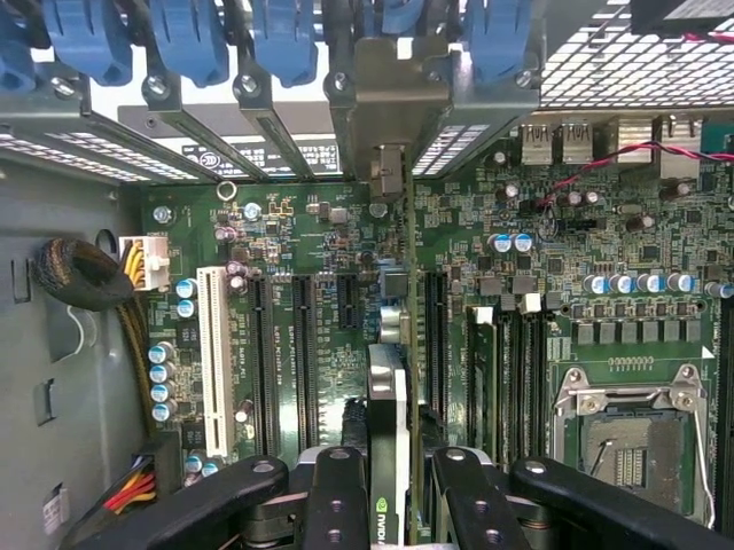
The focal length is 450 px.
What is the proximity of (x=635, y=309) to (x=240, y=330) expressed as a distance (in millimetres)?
188

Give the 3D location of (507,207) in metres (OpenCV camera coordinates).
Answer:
(0.066, -0.034, 0.211)

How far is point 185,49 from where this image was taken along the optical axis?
0.087 metres

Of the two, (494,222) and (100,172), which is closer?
(100,172)

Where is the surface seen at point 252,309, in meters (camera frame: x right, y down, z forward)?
(-0.053, 0.014, 0.211)

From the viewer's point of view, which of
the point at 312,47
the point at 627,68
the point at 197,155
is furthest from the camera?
the point at 197,155

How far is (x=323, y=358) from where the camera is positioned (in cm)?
21.4

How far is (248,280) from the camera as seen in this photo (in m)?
0.206

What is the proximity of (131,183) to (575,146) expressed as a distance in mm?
194

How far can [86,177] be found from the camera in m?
0.172

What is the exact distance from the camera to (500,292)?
210mm

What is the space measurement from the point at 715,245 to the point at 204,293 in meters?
0.240

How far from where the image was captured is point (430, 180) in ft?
0.688

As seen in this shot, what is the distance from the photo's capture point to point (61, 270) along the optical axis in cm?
14.7

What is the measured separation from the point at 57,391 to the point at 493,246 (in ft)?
0.603

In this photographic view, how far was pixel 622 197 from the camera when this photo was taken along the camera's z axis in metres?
0.211

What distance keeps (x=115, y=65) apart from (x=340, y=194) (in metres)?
0.125

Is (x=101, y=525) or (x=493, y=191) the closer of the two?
(x=101, y=525)

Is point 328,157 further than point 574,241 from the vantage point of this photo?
No

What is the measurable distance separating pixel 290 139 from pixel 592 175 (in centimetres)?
14.7

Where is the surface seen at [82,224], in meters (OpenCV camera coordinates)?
(-0.111, -0.022, 0.175)

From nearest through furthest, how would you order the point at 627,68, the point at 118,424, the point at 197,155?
the point at 627,68, the point at 197,155, the point at 118,424

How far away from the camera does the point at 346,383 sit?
0.706 feet
